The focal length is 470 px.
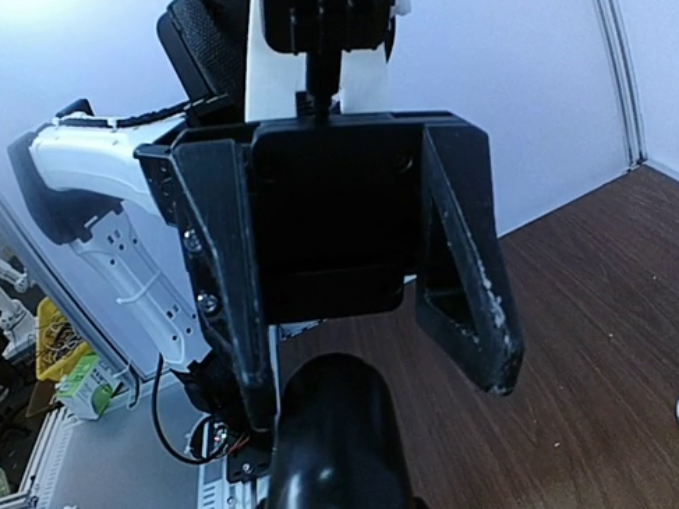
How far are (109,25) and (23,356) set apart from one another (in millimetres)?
1068

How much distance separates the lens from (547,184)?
2.446ft

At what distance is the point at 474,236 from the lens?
0.348 ft

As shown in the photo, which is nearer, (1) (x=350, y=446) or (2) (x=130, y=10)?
(1) (x=350, y=446)

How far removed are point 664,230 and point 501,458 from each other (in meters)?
0.401

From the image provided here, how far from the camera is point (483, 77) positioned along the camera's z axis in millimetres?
652

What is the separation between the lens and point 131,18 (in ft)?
1.772

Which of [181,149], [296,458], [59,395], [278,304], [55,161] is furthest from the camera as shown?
[59,395]

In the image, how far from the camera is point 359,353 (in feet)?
2.104

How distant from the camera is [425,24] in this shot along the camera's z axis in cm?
60.6

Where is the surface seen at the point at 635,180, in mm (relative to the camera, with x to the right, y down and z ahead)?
(489, -125, 673)

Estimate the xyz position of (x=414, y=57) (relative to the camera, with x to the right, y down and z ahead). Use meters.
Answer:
(0.107, -0.278, 0.625)

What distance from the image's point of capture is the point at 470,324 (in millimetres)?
115

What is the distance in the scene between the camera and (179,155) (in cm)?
12.2

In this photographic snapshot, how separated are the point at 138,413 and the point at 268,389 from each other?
2.533ft

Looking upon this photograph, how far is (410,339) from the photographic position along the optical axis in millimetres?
621

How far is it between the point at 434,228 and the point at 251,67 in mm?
107

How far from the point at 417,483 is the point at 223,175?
424mm

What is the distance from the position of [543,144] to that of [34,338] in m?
1.325

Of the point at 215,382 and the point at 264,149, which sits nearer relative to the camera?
the point at 264,149

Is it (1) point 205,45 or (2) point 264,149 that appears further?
(1) point 205,45

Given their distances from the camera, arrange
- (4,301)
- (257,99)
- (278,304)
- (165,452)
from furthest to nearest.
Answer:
(4,301) > (165,452) > (257,99) > (278,304)

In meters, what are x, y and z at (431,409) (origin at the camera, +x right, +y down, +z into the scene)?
(0.105, 0.175, 0.512)
